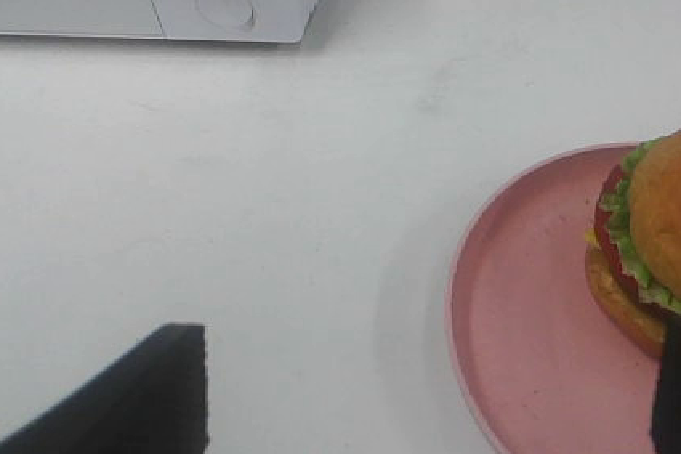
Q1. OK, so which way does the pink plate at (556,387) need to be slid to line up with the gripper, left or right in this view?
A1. left

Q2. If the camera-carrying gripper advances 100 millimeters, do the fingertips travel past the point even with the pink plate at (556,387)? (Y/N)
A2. N

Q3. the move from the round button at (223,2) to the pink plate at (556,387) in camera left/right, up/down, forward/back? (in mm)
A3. 189 right, 208 down and 124 back

